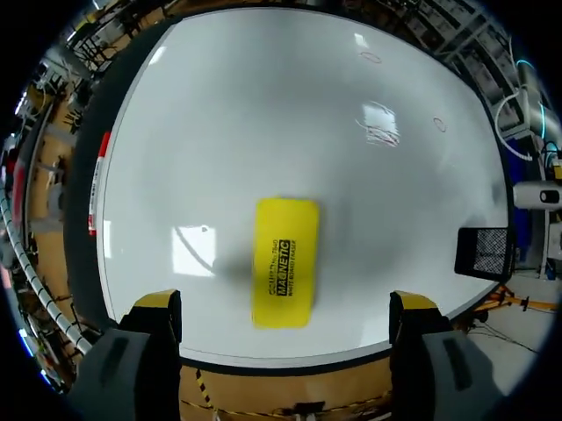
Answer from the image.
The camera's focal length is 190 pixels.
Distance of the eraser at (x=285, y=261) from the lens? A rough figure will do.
About 14 cm.
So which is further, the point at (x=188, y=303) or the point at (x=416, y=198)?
The point at (x=416, y=198).
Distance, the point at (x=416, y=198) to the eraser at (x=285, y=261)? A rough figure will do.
About 17 cm.
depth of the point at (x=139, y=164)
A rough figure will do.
About 16 cm.
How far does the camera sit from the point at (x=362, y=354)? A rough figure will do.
About 17 cm.
